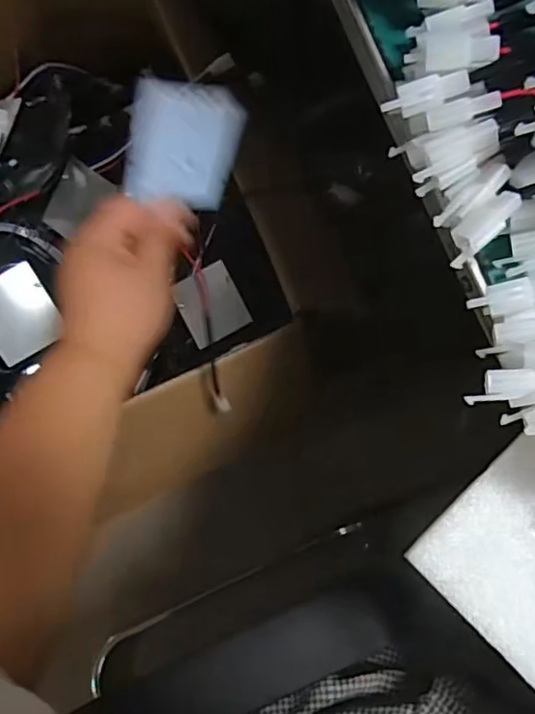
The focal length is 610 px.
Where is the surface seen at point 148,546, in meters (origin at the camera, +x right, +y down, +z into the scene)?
(-0.194, 0.308, 0.989)

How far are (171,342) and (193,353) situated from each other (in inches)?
1.00

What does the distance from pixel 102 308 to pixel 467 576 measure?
0.847ft

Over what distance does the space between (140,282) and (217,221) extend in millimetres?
247

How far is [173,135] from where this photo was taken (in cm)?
37.9

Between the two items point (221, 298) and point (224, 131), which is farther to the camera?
point (221, 298)

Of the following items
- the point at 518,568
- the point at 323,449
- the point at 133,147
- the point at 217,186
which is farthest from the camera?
the point at 323,449

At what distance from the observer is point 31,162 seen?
59.7cm

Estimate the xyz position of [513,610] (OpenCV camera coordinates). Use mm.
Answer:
(101, 104, 245)

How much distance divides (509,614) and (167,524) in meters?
0.820

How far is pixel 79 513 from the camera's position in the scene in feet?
1.148

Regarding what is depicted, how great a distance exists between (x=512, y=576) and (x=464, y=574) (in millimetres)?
19

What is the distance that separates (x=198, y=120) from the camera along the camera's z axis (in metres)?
0.381

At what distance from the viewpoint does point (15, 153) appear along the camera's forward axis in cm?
58.8

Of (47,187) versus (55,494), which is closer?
(55,494)

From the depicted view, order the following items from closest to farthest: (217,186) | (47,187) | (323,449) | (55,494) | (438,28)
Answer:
1. (438,28)
2. (55,494)
3. (217,186)
4. (47,187)
5. (323,449)

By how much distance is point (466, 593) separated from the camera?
24.7cm

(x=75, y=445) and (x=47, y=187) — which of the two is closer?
(x=75, y=445)

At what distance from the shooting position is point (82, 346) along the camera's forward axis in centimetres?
37.5

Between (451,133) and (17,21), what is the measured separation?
59.3cm

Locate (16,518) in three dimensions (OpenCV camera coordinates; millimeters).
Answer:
(-132, 85, 321)

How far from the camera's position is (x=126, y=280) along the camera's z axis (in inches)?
15.39

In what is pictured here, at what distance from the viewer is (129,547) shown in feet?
3.182
